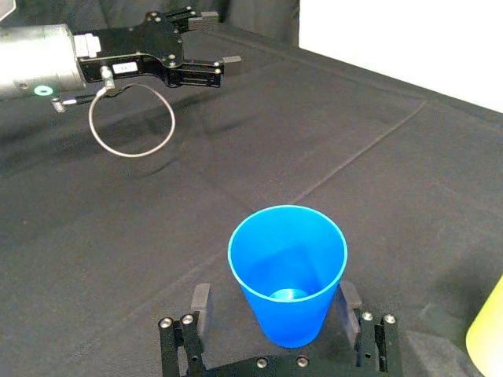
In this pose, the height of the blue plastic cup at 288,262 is eight centimetres.
